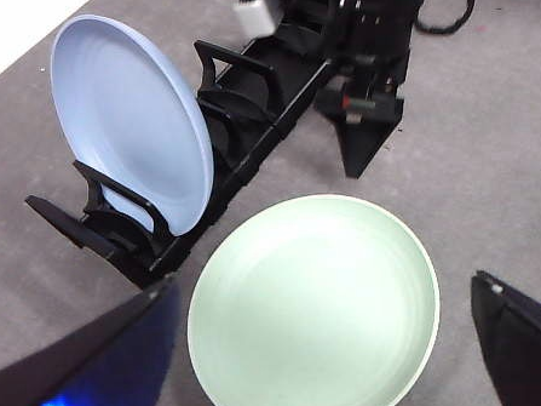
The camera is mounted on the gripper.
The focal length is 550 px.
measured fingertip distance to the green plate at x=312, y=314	32.7 cm
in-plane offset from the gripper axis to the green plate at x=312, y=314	left 1.1 cm and down 18.7 cm
